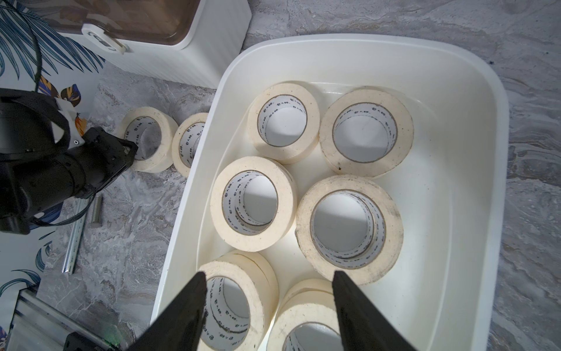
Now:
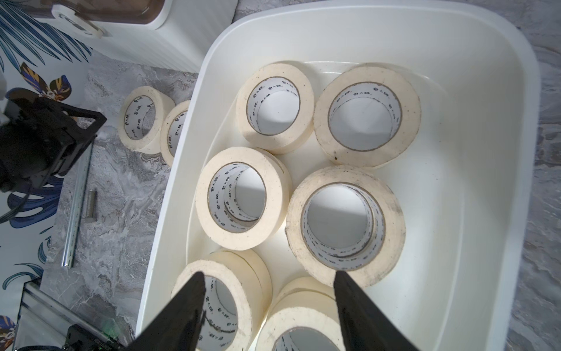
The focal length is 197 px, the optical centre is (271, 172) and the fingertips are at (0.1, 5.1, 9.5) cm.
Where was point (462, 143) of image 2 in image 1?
[448, 157]
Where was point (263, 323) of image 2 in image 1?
[273, 321]
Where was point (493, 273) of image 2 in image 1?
[477, 268]
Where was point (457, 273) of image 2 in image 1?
[448, 271]
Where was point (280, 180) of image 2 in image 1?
[291, 187]
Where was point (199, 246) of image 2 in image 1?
[208, 250]
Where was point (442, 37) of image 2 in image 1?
[429, 68]
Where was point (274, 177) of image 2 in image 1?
[285, 184]
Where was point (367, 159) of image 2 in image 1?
[368, 169]
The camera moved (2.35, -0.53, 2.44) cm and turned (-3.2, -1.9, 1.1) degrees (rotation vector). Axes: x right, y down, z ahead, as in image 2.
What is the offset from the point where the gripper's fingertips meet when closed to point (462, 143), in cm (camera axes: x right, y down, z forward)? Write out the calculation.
Match in image 1: (448, 157)
Lens distortion: small
Without the rotation = (448, 157) rotated by (3.2, 1.9, -1.1) degrees = (461, 142)
Parallax in x = 461 - 462 = -1 px, too small to triangulate
Estimated depth: about 21.7 cm
Right of the camera: about 21.1 cm
Down from the camera: about -2.9 cm
Offset = (right, down, depth) - fingertips = (21.1, -2.9, 21.7) - (0.1, 5.1, 9.5) = (21.0, -8.0, 12.2) cm
Between the fingers? no
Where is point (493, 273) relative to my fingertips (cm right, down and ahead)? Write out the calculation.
Match in image 1: (477, 268)
Lens distortion: small
Without the rotation = (477, 268) rotated by (3.2, 1.9, -1.1) degrees = (487, 254)
Parallax in y = 254 - 273 = -19 px
Pixels from centre = 254 - 172 = 82 px
Depth = (focal length * move down - pixels from centre * move ahead) / parallax = (197 * (-0.53) - 82 * 2.44) / (-19) = (-104.41 - 200.08) / (-19) = -304.49 / (-19) = 16.0 cm
Right of the camera: about 18.1 cm
Down from the camera: about 7.7 cm
Offset = (right, down, depth) - fingertips = (18.1, 7.7, 16.0) - (0.1, 5.1, 9.5) = (18.0, 2.6, 6.5) cm
Between the fingers? no
